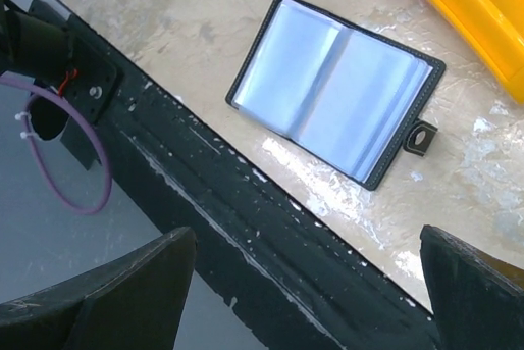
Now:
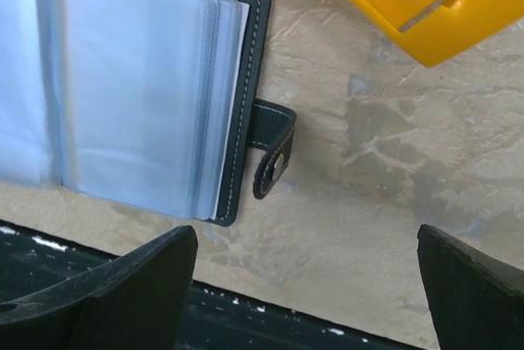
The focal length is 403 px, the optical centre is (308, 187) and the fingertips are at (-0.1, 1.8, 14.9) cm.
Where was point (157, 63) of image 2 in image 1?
[375, 83]
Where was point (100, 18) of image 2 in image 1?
[358, 57]
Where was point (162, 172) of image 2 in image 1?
[349, 140]
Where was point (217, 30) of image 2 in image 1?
[412, 75]
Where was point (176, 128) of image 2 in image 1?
[369, 118]
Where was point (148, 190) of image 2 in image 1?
[335, 150]
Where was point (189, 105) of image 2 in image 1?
[381, 109]
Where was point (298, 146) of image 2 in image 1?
[431, 152]
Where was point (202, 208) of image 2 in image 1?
[360, 172]
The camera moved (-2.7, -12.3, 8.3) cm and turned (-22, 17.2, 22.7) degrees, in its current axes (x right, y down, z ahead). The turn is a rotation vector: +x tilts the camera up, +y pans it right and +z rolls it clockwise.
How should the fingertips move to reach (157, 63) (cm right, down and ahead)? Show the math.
Match in image 1: (375, 83)
Lens distortion: small
Corrected for the turn = (375, 83) rotated by (22, -17.2, -22.7) degrees = (164, -107)
Disparity in y = -107 - 63 = -170 px
Pixels from centre = -107 - 187 = -294 px
Depth = (focal length * move down - pixels from centre * move ahead) / disparity = (403 * (-12.3) - (-294) * 8.3) / (-170) = (-4956.9 - (-2440.2)) / (-170) = -2516.7 / (-170) = 14.8 cm
Right of the camera = (x - centre x) * depth / focal length = (157 - 308) * 14.8 / 403 = -5.5 cm
Down from the camera = (y - centre y) * depth / focal length = (63 - 187) * 14.8 / 403 = -4.6 cm
Offset = (right, down, depth) - fingertips = (-5.5, -4.6, 14.8) - (-0.1, 1.8, 14.9) = (-5.4, -6.4, -0.1) cm
Would closing now pinch that exact spot? no
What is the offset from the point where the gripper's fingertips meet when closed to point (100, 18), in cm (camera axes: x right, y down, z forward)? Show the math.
Match in image 1: (358, 57)
Lens distortion: small
Corrected for the turn = (358, 57) rotated by (22, -17.2, -22.7) degrees = (128, -140)
Disparity in y = -140 - 18 = -158 px
Pixels from centre = -140 - 187 = -327 px
Depth = (focal length * move down - pixels from centre * move ahead) / disparity = (403 * (-12.3) - (-327) * 8.3) / (-158) = (-4956.9 - (-2714.1)) / (-158) = -2242.8 / (-158) = 14.2 cm
Right of the camera ≈ -7.5 cm
Down from the camera ≈ -6.0 cm
Offset = (right, down, depth) - fingertips = (-7.5, -6.0, 14.2) - (-0.1, 1.8, 14.9) = (-7.4, -7.8, -0.7) cm
Would closing now pinch that exact spot? no
